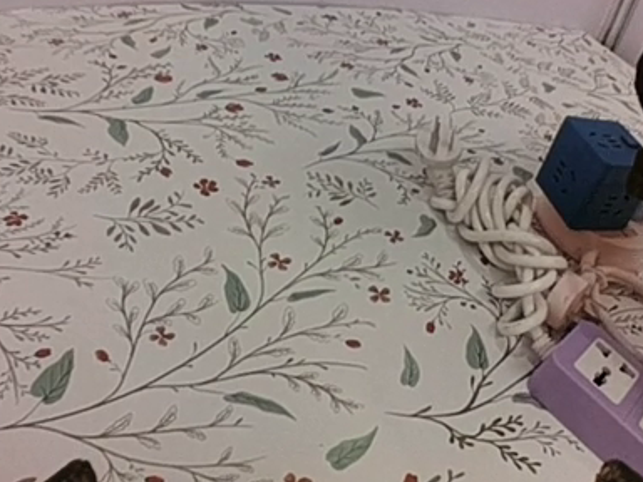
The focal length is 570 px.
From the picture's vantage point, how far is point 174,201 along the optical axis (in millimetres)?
360

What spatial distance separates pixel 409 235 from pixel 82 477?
0.310 meters

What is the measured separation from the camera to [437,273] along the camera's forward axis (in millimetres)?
359

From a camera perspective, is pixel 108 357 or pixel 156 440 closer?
pixel 156 440

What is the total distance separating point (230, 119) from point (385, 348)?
0.230 metres

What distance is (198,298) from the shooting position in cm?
30.8

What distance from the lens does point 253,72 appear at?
0.503 metres

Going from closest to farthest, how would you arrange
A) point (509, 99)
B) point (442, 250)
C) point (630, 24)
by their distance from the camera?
1. point (442, 250)
2. point (509, 99)
3. point (630, 24)

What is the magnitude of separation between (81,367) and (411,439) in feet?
0.546

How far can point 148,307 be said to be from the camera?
29.8 cm

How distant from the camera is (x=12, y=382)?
24.6 cm

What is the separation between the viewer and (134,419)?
24.9cm

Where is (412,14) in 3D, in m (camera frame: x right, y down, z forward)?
(0.119, -0.299, 0.707)

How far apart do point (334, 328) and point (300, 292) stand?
0.031 meters

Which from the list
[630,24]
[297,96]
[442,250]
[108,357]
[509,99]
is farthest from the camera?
[630,24]

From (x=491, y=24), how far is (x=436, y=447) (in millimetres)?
664

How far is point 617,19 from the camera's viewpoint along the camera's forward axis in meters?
0.844

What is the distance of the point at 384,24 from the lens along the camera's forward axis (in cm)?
65.5

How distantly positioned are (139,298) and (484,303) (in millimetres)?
207

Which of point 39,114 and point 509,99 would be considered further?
point 509,99

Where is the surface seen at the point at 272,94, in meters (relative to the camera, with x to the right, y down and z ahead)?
(-0.043, -0.126, 0.480)

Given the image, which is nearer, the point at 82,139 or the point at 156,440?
the point at 156,440

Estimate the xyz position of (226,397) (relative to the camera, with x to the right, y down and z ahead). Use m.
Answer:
(-0.046, 0.076, 0.269)
